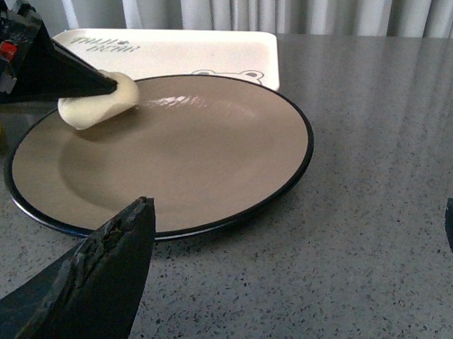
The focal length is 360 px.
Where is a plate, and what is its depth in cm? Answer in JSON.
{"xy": [212, 146], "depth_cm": 32.8}
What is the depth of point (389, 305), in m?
0.209
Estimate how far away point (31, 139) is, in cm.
26.8
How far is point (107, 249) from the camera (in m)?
0.075
